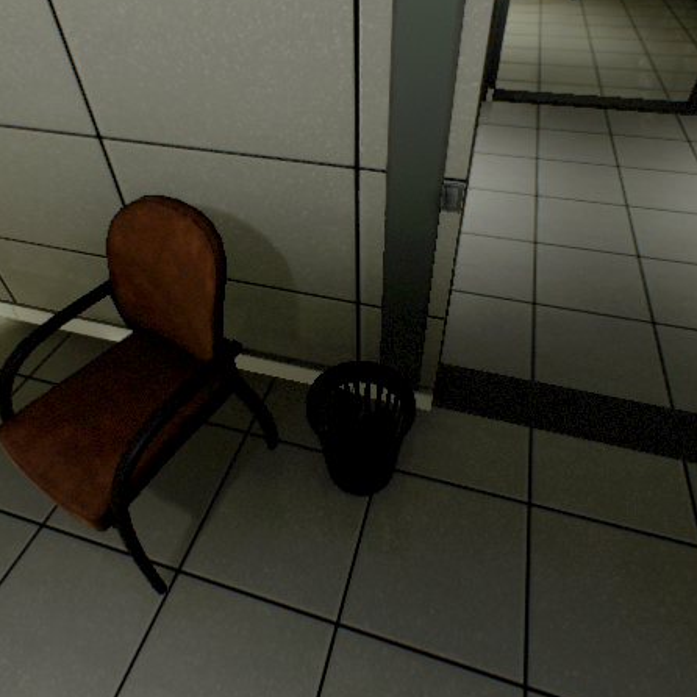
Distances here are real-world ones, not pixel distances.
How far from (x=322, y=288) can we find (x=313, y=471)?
0.64 m

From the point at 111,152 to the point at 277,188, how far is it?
0.55m

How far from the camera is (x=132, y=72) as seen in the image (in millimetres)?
1272

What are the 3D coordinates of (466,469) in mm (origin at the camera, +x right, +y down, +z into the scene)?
(403, 406, 1779)

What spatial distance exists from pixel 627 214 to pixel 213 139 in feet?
8.06

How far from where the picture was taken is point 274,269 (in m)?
1.66

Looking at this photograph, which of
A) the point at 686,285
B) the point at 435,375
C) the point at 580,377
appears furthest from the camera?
the point at 686,285

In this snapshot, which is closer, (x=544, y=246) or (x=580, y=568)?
(x=580, y=568)

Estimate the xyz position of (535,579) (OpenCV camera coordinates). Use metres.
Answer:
(0.54, 0.66, 1.54)

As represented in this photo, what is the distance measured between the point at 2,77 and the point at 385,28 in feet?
3.84

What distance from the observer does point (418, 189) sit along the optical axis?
50.5 inches

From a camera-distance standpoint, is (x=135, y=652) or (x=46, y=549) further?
(x=46, y=549)

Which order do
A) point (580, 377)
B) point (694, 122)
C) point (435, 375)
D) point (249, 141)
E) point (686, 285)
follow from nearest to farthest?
1. point (249, 141)
2. point (435, 375)
3. point (580, 377)
4. point (686, 285)
5. point (694, 122)

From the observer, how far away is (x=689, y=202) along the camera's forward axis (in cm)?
290

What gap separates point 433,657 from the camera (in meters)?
1.42

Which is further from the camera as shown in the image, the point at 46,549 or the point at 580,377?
the point at 580,377

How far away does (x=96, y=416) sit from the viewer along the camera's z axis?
1.39 meters

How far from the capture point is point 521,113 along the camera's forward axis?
12.5 ft

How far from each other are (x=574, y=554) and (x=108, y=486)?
1.34 m

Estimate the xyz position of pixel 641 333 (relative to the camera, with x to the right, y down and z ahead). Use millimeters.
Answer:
(1264, -77, 2197)

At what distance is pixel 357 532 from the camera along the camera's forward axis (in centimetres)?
164

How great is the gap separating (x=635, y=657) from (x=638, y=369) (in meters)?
1.06

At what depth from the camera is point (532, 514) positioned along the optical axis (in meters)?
1.67
